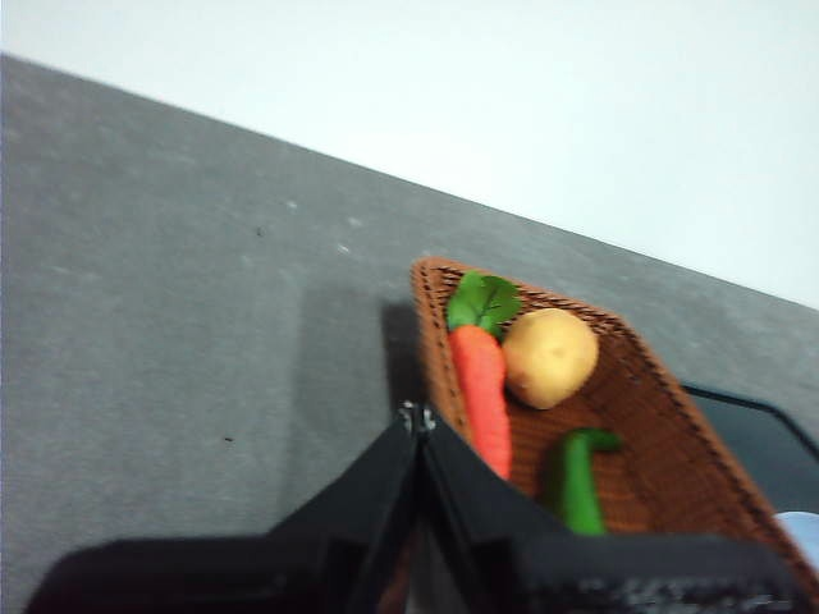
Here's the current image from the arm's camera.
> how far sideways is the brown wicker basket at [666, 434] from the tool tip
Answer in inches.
6.4 inches to the right.
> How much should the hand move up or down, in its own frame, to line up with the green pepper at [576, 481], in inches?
4.8 inches down.
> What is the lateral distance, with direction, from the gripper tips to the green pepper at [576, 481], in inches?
3.3 inches to the right.
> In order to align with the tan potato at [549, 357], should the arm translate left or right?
Right.
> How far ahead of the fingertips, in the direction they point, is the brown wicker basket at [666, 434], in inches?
Roughly 8.4 inches.
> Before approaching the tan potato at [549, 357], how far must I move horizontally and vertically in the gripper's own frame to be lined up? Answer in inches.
3.3 inches to the right, 3.5 inches down.
